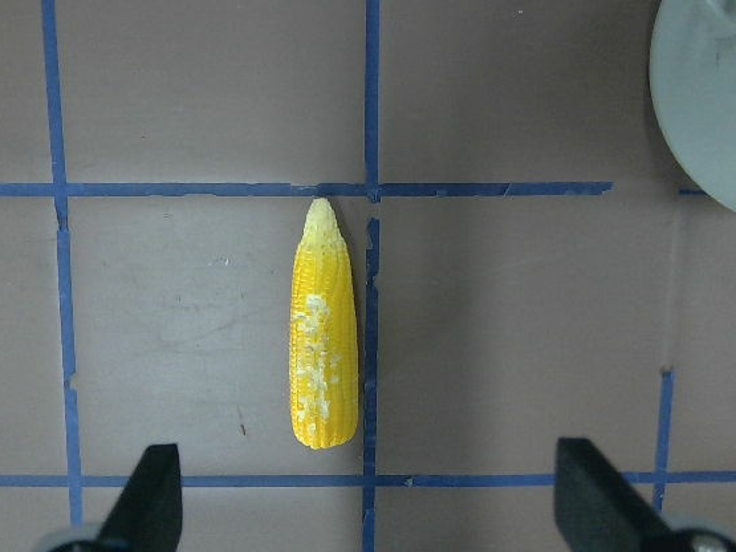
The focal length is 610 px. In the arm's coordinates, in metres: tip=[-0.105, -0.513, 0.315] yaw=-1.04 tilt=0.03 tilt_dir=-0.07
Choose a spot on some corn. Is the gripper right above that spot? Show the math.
Corn: pixel (321, 353)
Going straight down, the gripper lands at: (329, 279)
Offset right in the image: about -0.006 m
Offset up in the image: about -0.052 m
Image right, in the arm's axes = (cos(yaw), sin(yaw)) = (cos(-1.04), sin(-1.04)) = (0.506, -0.862)
Image up, in the arm's axes = (-sin(yaw), cos(yaw)) = (0.862, 0.506)
Move = offset right * image right + offset up * image up = -0.006 * (0.506, -0.862) + (-0.052) * (0.862, 0.506) = (-0.048, -0.021) m
Goal = tip + move = (-0.105, -0.513) + (-0.048, -0.021) = (-0.153, -0.534) m
Length of the move = sqrt((-0.048)^2 + (-0.021)^2) = 0.052 m
Lined up (within 0.02 m)? 0.052 >= 0.02, so no
